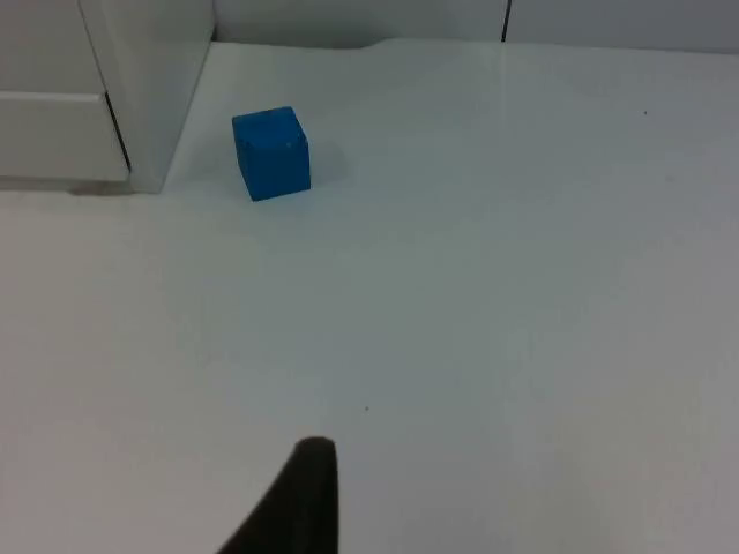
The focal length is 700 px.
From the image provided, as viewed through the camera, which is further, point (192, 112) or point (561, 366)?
point (192, 112)

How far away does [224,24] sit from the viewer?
71.0 centimetres

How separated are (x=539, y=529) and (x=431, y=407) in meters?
0.09

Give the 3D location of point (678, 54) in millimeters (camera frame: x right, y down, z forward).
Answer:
(308, -241, 706)

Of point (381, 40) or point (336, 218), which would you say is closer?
point (336, 218)

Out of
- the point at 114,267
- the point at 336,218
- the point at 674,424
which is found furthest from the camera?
the point at 336,218

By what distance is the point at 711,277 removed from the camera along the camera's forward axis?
0.51 m

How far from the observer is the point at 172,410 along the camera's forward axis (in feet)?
1.41

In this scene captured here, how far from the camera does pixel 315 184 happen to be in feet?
1.87

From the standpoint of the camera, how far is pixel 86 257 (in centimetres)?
51.2

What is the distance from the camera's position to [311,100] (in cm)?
64.4

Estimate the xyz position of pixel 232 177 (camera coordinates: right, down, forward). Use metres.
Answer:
(-0.110, -0.098, 0.573)

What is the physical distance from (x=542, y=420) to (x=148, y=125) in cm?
35.2

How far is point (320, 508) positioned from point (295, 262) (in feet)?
1.40

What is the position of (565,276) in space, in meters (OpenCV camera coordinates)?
(0.141, -0.015, 0.507)

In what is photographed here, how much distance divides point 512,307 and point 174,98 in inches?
12.88

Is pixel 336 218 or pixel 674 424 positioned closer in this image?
pixel 674 424

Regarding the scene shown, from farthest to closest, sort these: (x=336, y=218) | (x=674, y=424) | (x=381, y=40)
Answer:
(x=381, y=40)
(x=336, y=218)
(x=674, y=424)

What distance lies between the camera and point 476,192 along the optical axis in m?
0.57

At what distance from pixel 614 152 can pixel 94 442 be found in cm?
46.3

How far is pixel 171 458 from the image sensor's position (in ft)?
1.34

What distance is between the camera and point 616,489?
15.78 inches

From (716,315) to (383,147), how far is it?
0.29 m
